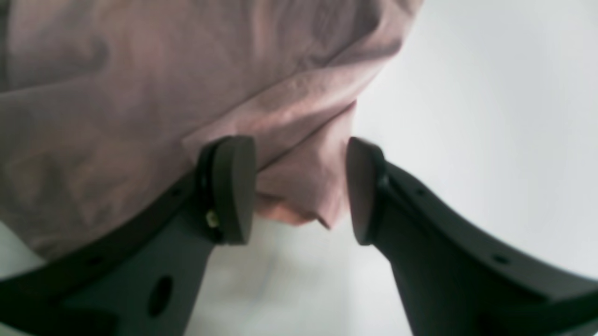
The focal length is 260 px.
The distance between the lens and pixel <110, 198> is 0.13 m.
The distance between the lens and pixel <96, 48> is 0.14 m.
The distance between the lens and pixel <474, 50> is 0.21 m.
